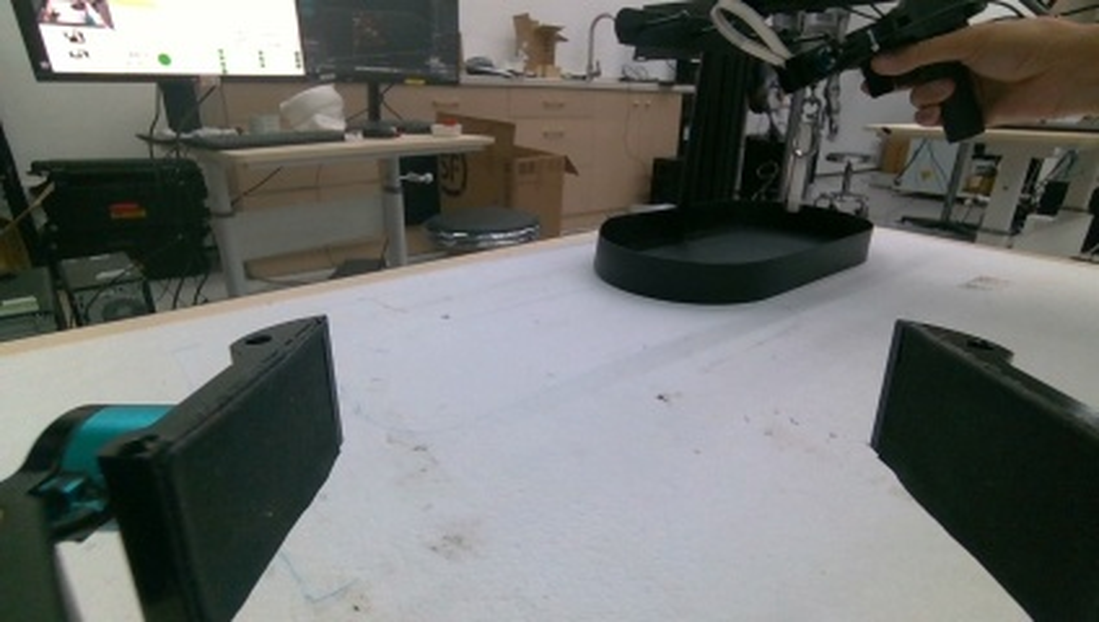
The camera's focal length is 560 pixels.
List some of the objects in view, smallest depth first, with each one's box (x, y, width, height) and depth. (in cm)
- white desk: [0, 231, 1099, 391]; 23.9 cm
- black oval tray: [594, 202, 279, 101]; 51.8 cm
- computer monitor: [13, 0, 290, 80]; 121.0 cm
- black round stool: [425, 207, 114, 47]; 137.9 cm
- black keyboard: [179, 130, 166, 20]; 147.0 cm
- white desk: [192, 135, 300, 163]; 160.5 cm
- white desk: [868, 124, 231, 133]; 163.3 cm
- computer monitor: [298, 0, 163, 83]; 165.6 cm
- black keyboard: [347, 119, 86, 16]; 171.1 cm
- cardboard box: [0, 218, 31, 57]; 191.1 cm
- cardboard box: [441, 114, 137, 124]; 220.9 cm
- cardboard box: [513, 13, 55, 65]; 285.5 cm
- wooden cabinet: [386, 86, 296, 147]; 310.4 cm
- black round stool: [814, 153, 59, 65]; 353.7 cm
- cardboard box: [879, 137, 31, 37]; 391.5 cm

